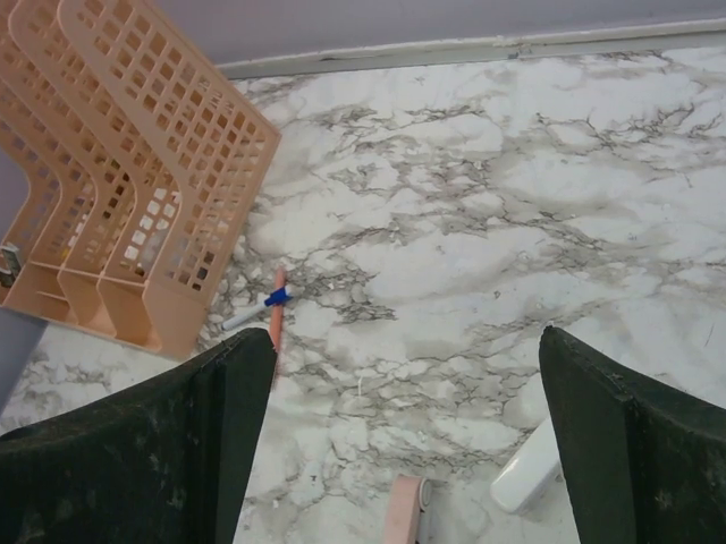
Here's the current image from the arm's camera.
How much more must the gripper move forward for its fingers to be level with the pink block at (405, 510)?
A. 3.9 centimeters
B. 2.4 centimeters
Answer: B.
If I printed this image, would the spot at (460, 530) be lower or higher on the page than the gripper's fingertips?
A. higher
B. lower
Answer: B.
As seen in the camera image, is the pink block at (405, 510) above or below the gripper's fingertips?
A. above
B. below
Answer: B.
